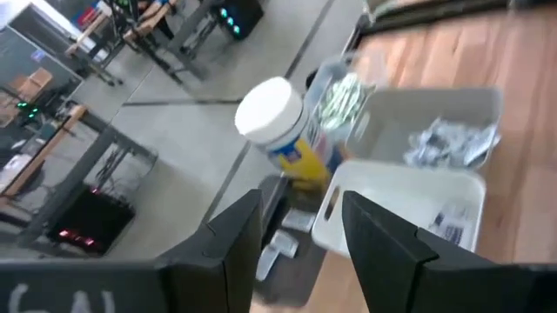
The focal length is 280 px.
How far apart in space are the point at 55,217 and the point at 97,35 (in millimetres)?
4155

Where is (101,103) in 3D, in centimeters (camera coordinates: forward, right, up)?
(499.4, -319.7, 99.8)

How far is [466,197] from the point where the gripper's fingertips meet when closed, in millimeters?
349

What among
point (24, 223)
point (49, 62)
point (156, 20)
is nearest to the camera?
point (24, 223)

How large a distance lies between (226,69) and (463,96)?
3.096 m

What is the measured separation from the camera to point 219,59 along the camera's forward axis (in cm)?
348.0

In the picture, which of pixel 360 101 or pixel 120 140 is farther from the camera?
pixel 120 140

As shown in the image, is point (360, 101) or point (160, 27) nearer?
point (360, 101)

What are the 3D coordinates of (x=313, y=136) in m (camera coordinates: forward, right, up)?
(0.435, 0.052, 0.034)

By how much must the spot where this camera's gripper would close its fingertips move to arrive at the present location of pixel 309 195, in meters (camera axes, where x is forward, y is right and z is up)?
(0.408, 0.043, -0.048)

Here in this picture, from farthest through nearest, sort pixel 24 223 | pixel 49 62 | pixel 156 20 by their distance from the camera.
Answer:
1. pixel 49 62
2. pixel 156 20
3. pixel 24 223

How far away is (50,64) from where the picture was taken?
4777mm

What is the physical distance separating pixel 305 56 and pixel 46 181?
116.05 inches

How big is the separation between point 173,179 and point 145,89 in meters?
2.515

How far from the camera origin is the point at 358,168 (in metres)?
0.437

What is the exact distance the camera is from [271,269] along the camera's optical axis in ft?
1.624

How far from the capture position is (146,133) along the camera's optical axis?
11.362 feet

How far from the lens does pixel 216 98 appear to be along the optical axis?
9.741ft

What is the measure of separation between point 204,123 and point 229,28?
4.368 ft

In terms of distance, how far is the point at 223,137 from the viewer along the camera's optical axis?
2.475 m

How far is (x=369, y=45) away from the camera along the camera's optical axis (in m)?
0.698

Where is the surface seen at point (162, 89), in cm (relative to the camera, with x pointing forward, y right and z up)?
(400.5, -168.3, 98.3)

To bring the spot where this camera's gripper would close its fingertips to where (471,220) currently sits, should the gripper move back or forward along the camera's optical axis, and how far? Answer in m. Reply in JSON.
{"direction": "forward", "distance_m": 0.254}

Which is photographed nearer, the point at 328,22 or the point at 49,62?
the point at 328,22

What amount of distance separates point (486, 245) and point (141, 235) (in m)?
2.500

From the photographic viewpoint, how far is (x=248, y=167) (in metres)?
2.058

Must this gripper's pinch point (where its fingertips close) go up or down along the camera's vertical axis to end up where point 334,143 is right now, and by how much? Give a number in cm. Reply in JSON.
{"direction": "up", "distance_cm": 4.6}
